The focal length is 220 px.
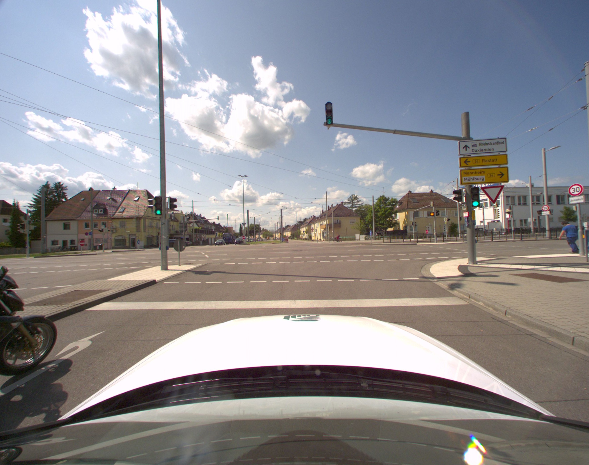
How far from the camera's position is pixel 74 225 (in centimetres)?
4335

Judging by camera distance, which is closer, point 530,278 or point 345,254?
point 530,278

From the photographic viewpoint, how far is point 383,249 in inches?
624

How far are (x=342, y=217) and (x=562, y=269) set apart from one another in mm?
52641

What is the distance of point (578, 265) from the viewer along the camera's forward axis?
777 cm

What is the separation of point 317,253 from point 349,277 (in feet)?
24.2

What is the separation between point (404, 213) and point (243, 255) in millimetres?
40754

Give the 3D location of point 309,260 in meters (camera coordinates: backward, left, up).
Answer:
(-11.66, -0.56, -1.53)

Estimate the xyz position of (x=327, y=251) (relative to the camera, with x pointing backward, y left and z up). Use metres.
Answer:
(-16.27, -2.11, -1.45)

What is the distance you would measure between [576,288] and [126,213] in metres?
57.3

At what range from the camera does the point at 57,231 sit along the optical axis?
4318 centimetres

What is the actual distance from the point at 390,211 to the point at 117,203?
55.8 meters

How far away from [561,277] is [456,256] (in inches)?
235

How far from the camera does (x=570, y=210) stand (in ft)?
145

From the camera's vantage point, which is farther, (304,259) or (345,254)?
(345,254)

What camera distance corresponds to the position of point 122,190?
48800mm

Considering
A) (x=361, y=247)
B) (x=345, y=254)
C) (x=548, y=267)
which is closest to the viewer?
(x=548, y=267)

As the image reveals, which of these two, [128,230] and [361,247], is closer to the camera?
[361,247]

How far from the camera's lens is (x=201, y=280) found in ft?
24.1

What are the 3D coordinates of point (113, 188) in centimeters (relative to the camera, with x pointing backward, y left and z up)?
(-4892, 4120, 937)

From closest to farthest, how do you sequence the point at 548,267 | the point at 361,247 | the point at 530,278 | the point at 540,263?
the point at 530,278
the point at 548,267
the point at 540,263
the point at 361,247

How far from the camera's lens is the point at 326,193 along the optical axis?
54.5 meters

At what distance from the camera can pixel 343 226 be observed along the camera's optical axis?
59.6 metres
